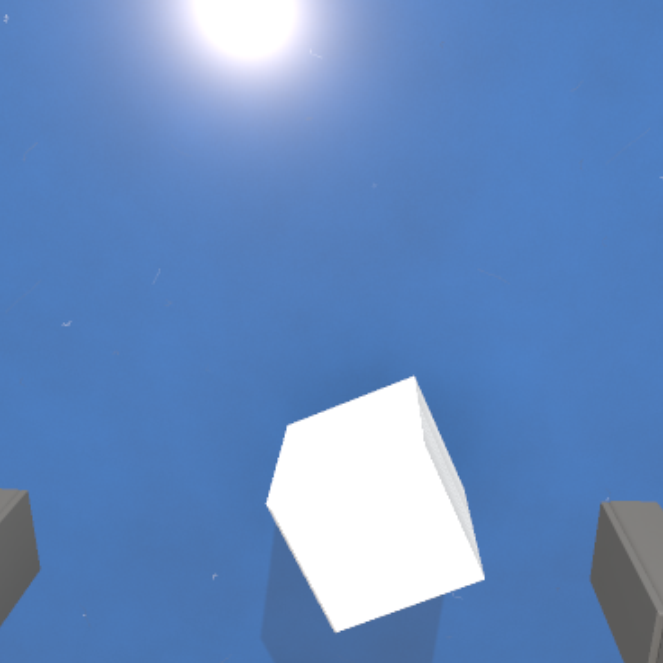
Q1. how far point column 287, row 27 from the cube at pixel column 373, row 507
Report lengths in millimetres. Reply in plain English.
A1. 129 mm or so.

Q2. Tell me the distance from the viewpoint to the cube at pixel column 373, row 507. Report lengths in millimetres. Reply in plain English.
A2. Around 165 mm.

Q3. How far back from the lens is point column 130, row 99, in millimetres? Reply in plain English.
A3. Around 175 mm.

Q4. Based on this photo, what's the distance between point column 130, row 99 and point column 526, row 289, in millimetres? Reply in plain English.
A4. Around 127 mm, point to point.

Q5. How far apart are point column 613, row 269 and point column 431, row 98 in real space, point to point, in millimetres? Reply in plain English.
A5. Just about 75 mm.

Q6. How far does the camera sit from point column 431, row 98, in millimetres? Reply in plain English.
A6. Roughly 169 mm.

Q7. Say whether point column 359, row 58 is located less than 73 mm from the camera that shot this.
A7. no

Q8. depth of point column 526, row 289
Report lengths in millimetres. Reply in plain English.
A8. Close to 186 mm.

